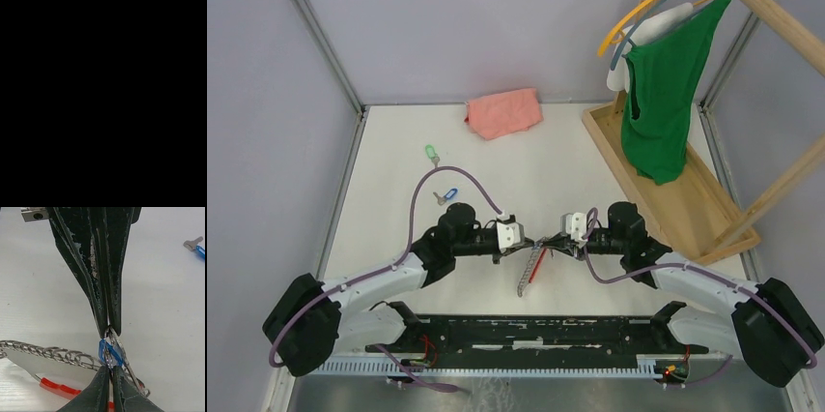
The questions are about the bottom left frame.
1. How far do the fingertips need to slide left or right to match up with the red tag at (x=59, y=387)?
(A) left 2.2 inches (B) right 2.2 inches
A
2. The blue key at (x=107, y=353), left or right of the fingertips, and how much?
Left 0.1 inches.
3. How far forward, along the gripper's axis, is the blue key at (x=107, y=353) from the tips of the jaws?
0.2 inches.
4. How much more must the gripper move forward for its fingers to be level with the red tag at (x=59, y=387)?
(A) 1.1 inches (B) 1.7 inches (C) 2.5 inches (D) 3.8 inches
B
